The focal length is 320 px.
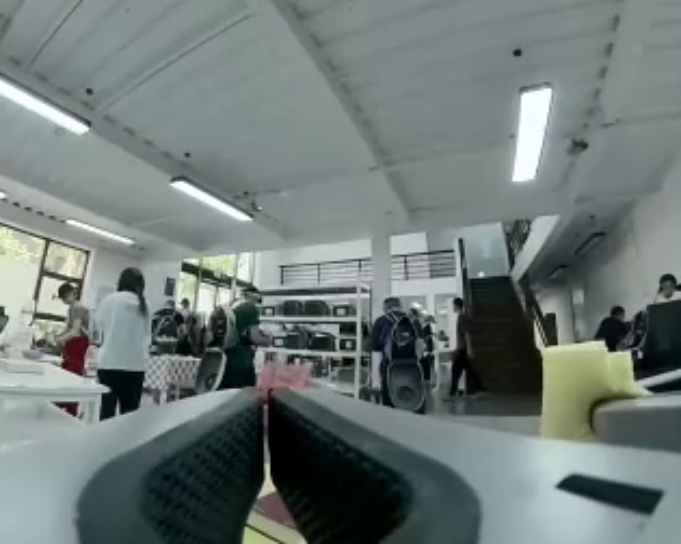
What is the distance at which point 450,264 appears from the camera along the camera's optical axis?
5.989 meters

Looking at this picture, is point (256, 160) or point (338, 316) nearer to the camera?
point (256, 160)

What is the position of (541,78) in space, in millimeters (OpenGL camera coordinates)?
(1523, 1318, -2029)

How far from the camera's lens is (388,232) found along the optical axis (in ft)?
14.341

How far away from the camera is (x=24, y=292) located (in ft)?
11.964

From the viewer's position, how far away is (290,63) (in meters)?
1.864

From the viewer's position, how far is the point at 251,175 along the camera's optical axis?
3.303m

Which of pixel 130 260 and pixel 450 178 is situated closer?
pixel 450 178

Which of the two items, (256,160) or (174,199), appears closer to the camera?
(256,160)

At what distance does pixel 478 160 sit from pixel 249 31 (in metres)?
2.487

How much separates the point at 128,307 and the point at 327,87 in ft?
6.916

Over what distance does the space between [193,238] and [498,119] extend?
408.3 centimetres

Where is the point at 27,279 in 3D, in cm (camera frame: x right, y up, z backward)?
(-491.1, -28.1, -368.6)

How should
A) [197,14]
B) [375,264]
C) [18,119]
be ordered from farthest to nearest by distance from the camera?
[375,264] → [18,119] → [197,14]

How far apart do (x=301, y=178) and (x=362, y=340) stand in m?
2.056

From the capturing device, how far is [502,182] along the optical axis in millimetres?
3588

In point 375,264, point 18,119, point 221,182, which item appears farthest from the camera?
point 375,264

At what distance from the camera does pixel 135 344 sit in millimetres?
2096

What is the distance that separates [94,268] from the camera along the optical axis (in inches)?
162.95

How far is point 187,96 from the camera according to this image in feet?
6.683

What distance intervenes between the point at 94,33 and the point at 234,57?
958mm

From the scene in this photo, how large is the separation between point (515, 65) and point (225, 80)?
6.649 feet

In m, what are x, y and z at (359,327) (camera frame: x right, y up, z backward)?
(0.227, -0.627, -3.769)
